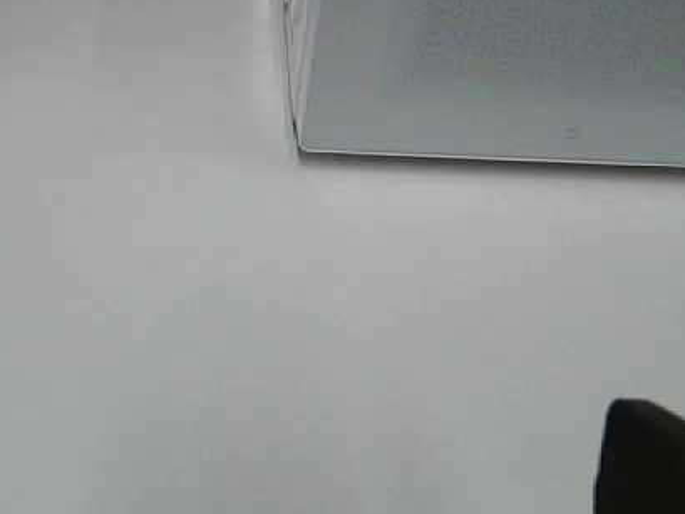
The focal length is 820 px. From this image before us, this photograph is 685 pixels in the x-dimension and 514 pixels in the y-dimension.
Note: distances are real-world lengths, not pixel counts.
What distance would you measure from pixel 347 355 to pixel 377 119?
165 mm

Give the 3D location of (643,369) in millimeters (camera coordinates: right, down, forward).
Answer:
(162, 61, 467)

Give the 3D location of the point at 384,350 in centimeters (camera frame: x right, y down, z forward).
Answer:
(2.3, 5.1, 45.6)

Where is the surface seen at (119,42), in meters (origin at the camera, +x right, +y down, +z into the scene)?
(-0.176, -0.170, 0.643)

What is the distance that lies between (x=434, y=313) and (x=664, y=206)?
7.52 inches

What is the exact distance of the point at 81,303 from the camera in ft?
1.494

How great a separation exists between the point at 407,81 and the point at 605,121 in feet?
0.455

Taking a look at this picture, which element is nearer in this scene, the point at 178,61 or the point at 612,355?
the point at 612,355

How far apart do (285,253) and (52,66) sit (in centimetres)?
26.0

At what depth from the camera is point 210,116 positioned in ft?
1.931

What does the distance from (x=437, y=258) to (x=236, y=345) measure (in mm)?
139

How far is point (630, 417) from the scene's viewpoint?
0.388ft

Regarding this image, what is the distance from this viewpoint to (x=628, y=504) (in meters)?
0.118

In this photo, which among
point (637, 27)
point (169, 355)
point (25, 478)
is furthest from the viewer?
point (637, 27)

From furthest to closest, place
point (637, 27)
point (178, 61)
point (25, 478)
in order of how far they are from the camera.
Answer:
point (178, 61), point (637, 27), point (25, 478)

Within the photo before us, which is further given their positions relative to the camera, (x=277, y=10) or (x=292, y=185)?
(x=277, y=10)

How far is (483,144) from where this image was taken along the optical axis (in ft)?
1.841

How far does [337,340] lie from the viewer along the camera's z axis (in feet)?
1.503

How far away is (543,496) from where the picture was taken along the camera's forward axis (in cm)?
40.7

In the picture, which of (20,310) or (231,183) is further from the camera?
(231,183)

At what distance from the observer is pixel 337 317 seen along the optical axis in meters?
0.470

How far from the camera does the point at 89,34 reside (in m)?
0.647

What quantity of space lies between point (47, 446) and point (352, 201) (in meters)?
0.243
